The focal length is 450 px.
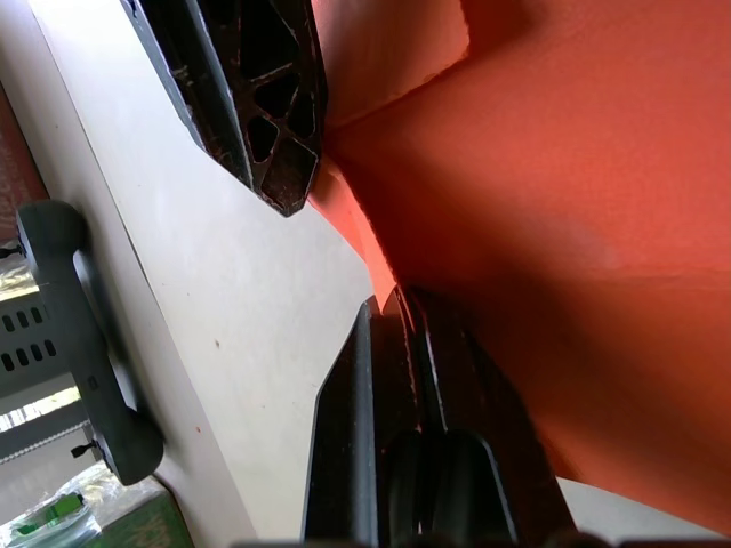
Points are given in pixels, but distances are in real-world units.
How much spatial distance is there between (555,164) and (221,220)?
12.7 cm

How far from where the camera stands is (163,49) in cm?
7.1

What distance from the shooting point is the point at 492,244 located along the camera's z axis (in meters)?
0.08

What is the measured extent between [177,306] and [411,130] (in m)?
0.18

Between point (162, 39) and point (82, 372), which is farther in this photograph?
point (82, 372)

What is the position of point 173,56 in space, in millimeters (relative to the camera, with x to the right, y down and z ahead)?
(-31, -35, 72)

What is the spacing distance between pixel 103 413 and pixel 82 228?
13.6 cm

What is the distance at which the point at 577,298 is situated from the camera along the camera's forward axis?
74 millimetres

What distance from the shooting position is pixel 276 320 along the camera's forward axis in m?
0.16

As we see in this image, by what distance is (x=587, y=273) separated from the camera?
2.81 inches

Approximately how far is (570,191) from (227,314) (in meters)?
0.15

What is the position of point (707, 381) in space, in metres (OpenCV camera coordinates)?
(0.051, 0.016, 0.066)

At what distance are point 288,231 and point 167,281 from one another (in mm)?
121

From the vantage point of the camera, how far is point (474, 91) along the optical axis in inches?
2.85

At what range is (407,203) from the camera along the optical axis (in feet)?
0.30

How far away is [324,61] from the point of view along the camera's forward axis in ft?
0.30

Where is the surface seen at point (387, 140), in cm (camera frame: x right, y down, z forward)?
(0.5, -2.6, 8.9)

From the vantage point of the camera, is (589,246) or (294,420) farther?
(294,420)

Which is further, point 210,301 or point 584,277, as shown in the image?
point 210,301

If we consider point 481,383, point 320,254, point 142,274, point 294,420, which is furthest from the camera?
point 142,274

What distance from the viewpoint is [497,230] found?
80 mm

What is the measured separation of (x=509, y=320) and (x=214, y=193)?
0.12 meters

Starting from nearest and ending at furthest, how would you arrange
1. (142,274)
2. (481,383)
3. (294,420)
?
(481,383)
(294,420)
(142,274)
